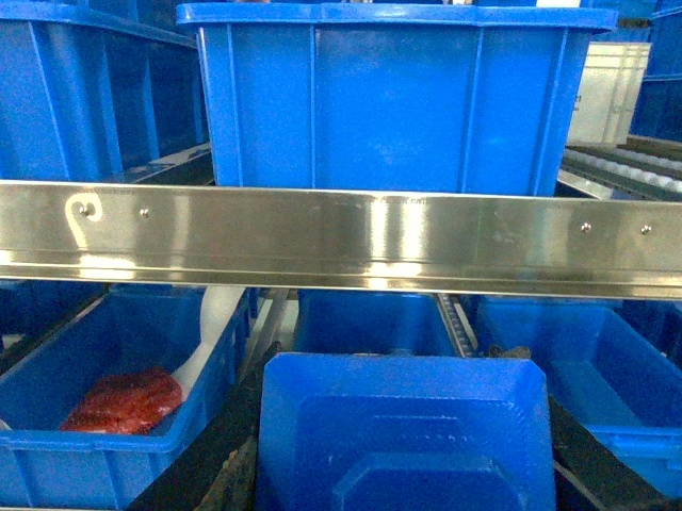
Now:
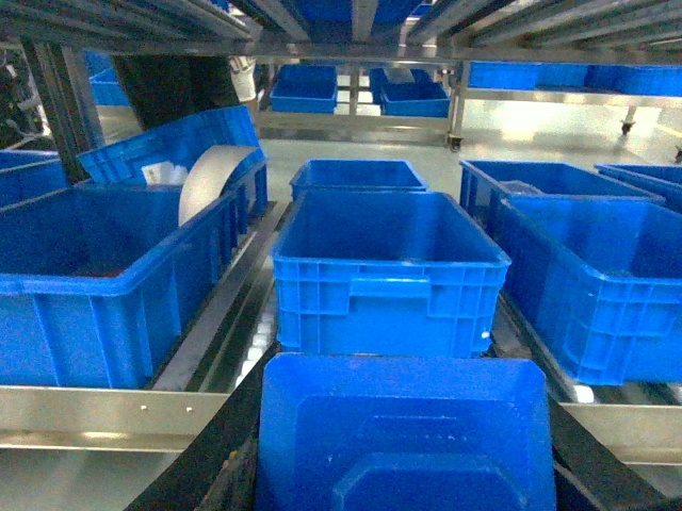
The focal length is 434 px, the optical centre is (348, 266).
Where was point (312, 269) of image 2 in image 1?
hidden
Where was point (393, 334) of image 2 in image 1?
hidden
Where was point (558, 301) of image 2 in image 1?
hidden
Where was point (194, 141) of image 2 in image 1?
hidden
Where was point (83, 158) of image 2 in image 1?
hidden
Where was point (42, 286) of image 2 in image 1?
[109, 445]
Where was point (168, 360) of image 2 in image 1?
hidden
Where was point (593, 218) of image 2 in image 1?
[559, 320]
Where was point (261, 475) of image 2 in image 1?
on the gripper
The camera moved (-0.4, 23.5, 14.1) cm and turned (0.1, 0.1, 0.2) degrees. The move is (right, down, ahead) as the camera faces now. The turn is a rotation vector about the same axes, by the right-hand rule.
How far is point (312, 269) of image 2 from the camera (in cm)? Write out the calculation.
Same point in image 1: hidden, so can't triangulate
Depth ≈ 55.0 cm
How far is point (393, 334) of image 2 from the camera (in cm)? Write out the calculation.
Same point in image 1: hidden, so can't triangulate
Depth ≈ 59.5 cm
